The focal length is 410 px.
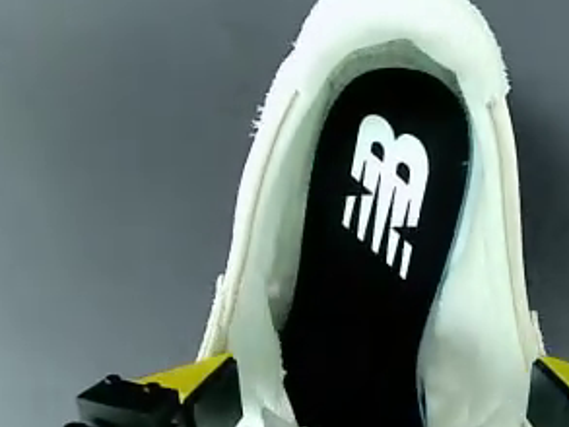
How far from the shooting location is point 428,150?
0.454ft

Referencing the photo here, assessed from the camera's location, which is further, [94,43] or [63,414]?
[63,414]

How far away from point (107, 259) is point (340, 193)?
0.153 metres

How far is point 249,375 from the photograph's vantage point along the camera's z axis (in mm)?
118

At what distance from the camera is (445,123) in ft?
0.438

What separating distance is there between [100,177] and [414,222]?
6.91 inches

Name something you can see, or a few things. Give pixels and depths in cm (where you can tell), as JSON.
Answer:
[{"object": "black insole", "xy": [366, 233], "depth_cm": 15.3}, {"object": "shoe", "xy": [484, 317]}]

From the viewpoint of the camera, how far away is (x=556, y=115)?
16.4 centimetres

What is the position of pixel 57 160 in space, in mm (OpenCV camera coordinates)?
(-145, -32, 227)

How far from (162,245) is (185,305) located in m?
0.035

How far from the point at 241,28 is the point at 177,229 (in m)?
0.108

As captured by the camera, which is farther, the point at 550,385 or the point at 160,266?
the point at 160,266

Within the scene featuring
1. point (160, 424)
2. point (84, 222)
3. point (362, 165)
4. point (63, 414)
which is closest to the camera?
point (160, 424)

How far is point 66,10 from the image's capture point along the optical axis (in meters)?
0.210

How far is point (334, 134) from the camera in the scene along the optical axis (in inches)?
5.93

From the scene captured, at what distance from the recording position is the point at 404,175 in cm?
14.4

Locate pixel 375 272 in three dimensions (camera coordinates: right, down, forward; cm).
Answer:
(3.5, 2.3, 15.3)

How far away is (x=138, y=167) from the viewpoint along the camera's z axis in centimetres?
21.4
